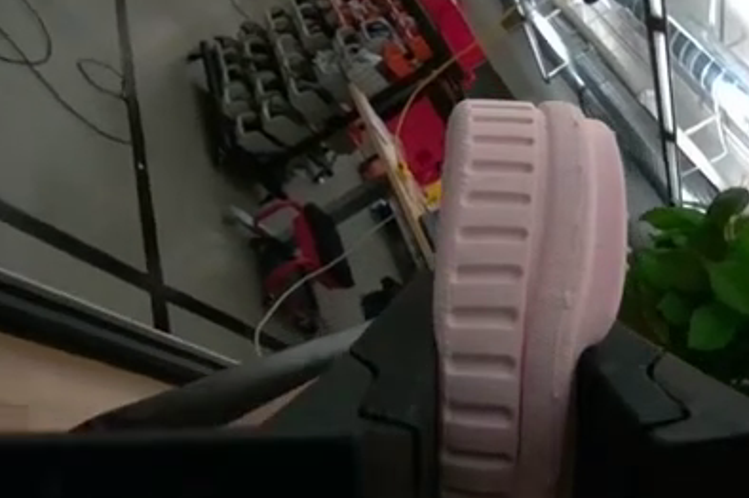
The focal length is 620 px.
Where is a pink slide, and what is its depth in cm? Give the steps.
Location: (533, 244)
Endpoints: (433, 315), (608, 330)
Size in pixels = sqrt((608 - 433)^2 + (330 - 315)^2) = 176 px
True size ≈ 2.2 cm
Distance from the camera = focal length * true size / size in pixels = 620 * 2.2 / 176 = 7.8 cm
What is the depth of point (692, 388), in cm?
6.6
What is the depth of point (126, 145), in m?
2.363
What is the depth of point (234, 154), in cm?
310.9
